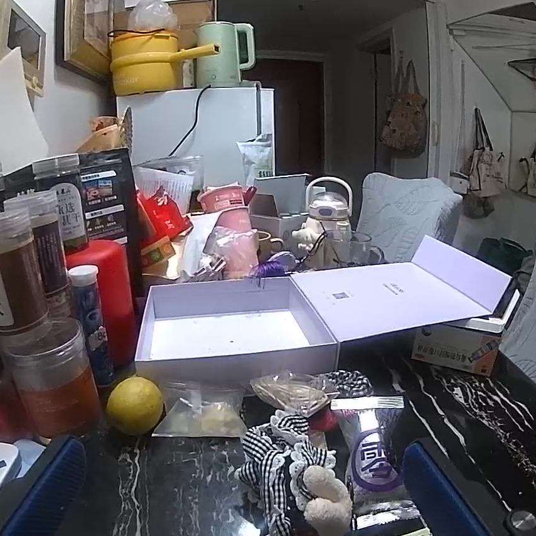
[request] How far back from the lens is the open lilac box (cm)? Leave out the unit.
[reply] 54.9
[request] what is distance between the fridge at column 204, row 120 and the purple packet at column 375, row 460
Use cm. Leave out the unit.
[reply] 113.7
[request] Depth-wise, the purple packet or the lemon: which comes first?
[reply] purple packet
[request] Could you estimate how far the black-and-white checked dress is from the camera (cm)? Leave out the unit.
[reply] 24.7
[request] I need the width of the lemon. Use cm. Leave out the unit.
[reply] 5.4
